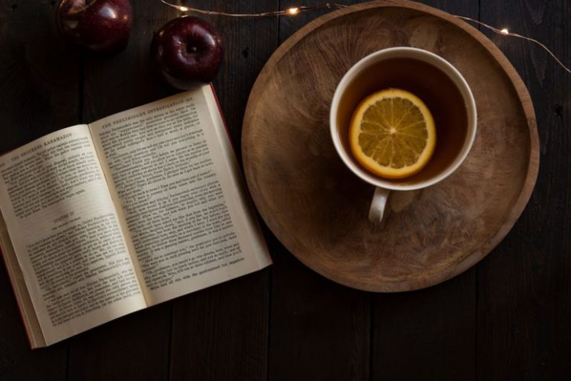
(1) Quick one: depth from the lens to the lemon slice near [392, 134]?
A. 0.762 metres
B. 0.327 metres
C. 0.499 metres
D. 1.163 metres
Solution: A
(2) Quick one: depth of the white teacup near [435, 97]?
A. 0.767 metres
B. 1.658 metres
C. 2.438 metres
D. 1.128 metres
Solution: A
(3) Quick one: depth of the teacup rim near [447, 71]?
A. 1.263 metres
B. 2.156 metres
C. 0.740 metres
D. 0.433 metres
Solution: C
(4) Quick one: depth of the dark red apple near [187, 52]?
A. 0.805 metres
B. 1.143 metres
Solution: A
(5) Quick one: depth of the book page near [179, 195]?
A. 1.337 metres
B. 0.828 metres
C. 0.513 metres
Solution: B
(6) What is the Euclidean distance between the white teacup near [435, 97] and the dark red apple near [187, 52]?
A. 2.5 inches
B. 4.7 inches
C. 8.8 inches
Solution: C
